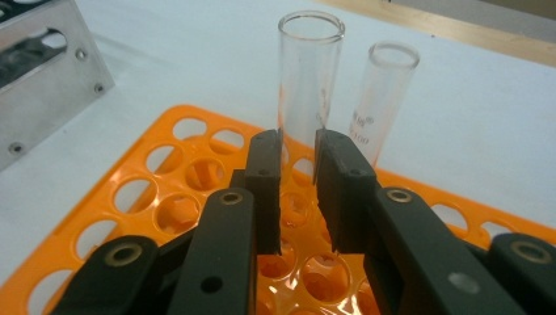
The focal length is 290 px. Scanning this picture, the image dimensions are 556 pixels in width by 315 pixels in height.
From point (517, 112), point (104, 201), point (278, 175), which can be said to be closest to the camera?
point (278, 175)

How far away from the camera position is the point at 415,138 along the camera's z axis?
0.220 m

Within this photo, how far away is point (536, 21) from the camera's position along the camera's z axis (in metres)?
1.679

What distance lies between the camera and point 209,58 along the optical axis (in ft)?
0.881

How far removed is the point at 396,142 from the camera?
0.216 metres

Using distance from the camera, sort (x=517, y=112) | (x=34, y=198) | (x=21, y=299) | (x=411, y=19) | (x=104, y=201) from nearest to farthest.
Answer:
(x=21, y=299), (x=104, y=201), (x=34, y=198), (x=517, y=112), (x=411, y=19)

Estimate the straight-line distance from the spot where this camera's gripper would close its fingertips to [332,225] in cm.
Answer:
3.2

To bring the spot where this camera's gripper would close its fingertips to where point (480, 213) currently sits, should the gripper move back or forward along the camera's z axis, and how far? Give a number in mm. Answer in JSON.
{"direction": "forward", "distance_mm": 19}

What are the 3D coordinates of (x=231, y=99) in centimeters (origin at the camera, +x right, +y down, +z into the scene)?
(-3.8, -4.8, 23.7)

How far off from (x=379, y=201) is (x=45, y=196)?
7.95 inches

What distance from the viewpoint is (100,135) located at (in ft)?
0.681

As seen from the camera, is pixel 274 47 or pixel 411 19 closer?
pixel 274 47

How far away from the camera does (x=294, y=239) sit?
11.9cm

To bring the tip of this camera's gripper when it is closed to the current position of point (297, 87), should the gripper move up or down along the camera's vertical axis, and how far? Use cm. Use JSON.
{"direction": "up", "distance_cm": 2.6}

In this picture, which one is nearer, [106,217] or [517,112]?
[106,217]

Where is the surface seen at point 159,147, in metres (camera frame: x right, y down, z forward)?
(-0.060, -0.005, 0.145)

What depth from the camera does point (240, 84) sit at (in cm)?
24.8

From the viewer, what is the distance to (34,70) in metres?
0.180

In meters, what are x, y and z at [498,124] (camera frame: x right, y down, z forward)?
(0.183, -0.027, 0.234)

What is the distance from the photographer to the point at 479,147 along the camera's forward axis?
0.217 metres

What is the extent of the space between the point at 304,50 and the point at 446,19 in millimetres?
405

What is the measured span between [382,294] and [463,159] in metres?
0.184

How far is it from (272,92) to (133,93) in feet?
0.378

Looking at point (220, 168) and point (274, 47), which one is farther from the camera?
point (274, 47)

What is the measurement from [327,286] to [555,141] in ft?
0.785

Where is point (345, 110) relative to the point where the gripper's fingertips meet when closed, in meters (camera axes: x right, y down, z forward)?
(0.047, -0.045, 0.122)

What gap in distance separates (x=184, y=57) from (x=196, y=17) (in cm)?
7.2
